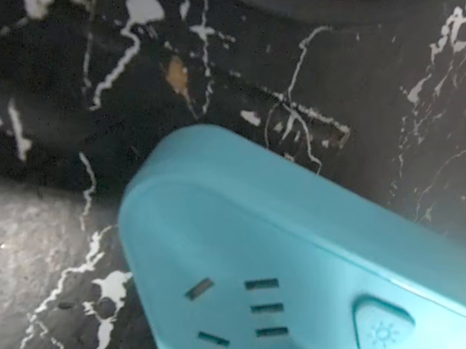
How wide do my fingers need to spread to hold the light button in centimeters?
1.1
